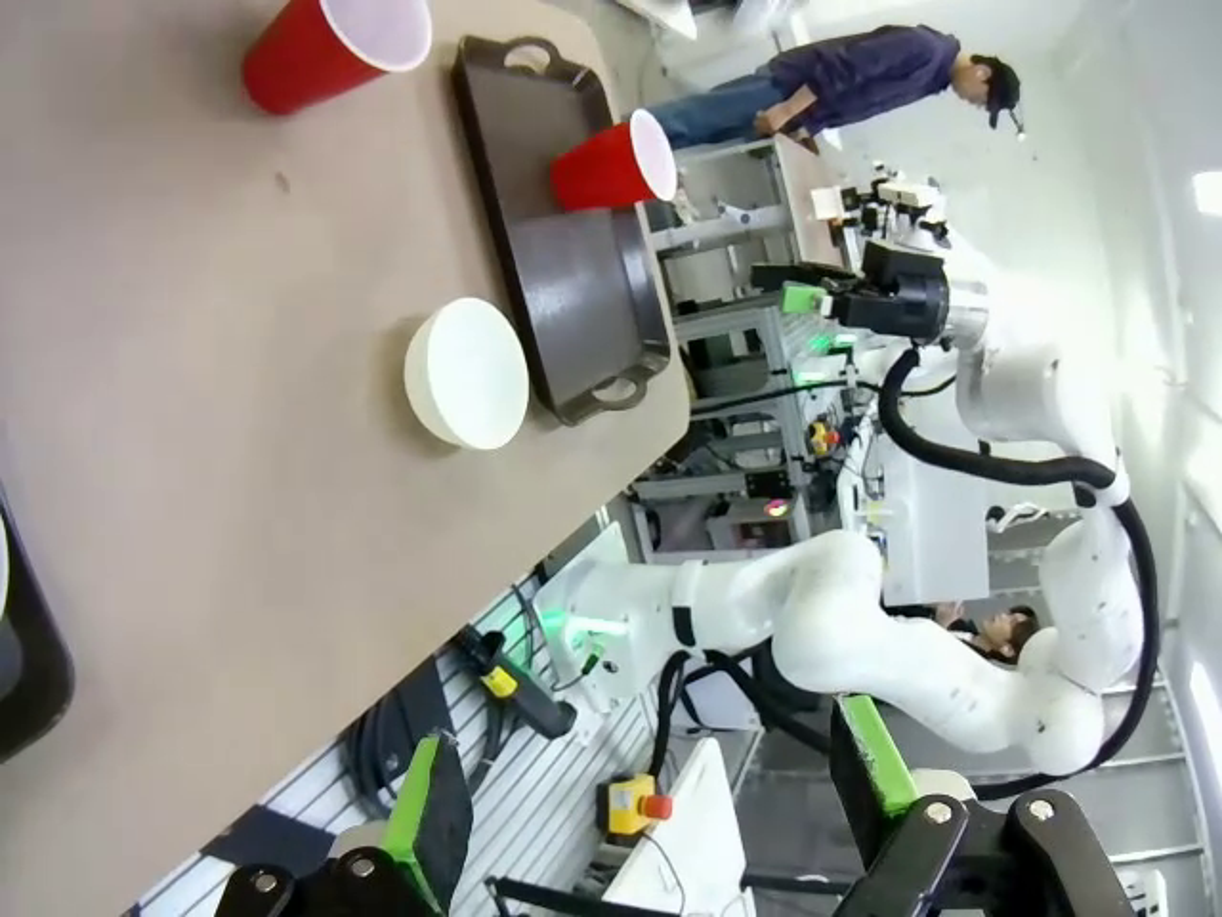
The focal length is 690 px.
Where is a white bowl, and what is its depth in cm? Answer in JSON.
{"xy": [464, 363], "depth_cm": 54.3}
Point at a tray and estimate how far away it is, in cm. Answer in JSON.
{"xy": [579, 277], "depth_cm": 76.0}
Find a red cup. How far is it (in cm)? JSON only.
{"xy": [621, 167], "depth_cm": 64.9}
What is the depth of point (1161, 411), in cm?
301.8
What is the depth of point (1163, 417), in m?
3.007
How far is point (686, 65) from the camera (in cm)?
339.3
